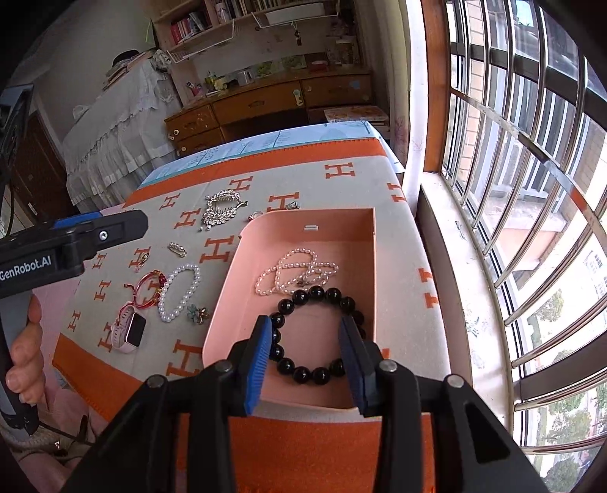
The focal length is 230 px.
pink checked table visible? No.
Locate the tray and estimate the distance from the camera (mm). (228, 284), 200mm
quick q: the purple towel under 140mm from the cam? Not in this picture.
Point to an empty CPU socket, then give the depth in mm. Not in this picture.
